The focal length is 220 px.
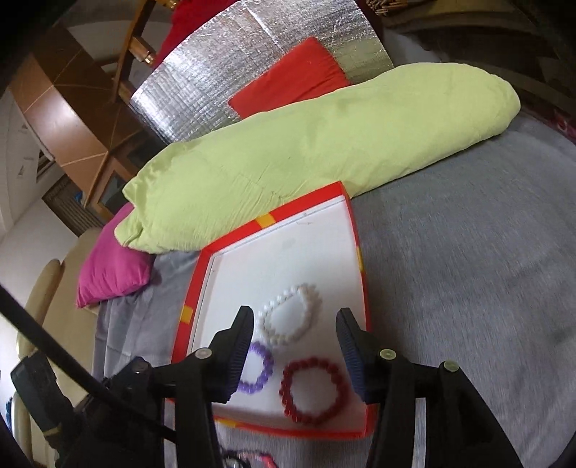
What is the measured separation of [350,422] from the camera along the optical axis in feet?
0.413

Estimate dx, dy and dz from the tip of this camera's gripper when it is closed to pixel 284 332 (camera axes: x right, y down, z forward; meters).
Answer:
(-0.009, 0.041, 0.080)

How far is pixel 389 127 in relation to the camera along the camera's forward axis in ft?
0.707

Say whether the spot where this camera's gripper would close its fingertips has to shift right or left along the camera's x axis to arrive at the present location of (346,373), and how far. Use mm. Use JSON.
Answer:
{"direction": "right", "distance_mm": 42}

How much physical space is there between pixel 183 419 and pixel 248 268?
26.7 cm

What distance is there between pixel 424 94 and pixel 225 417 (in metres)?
0.446

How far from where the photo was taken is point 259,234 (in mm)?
337

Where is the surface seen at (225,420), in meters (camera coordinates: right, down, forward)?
(-0.062, 0.156, 0.157)

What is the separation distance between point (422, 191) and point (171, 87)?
97.4 cm

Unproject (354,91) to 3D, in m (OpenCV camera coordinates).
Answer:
(0.096, -0.250, 0.265)

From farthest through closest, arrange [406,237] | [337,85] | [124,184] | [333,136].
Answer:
[124,184]
[337,85]
[333,136]
[406,237]

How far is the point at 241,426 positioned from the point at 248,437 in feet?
0.115

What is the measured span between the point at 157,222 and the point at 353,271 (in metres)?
0.363

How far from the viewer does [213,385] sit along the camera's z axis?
0.222 feet

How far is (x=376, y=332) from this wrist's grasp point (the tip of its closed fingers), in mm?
83

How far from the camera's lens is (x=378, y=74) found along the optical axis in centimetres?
54.3

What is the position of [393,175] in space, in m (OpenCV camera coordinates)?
(0.128, -0.099, 0.246)

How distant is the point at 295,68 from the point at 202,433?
0.837 m

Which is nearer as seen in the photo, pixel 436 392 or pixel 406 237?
pixel 436 392

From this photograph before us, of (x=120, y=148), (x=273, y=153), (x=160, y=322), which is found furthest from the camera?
(x=120, y=148)

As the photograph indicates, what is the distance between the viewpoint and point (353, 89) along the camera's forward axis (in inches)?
10.76

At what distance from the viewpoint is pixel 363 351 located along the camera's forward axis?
0.080m

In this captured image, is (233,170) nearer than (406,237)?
No

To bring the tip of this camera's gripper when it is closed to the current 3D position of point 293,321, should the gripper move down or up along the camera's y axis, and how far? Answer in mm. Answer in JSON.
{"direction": "down", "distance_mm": 30}

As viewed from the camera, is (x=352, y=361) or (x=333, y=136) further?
(x=333, y=136)

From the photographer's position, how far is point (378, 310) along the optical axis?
0.177m

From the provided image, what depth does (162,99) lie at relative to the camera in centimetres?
65.0
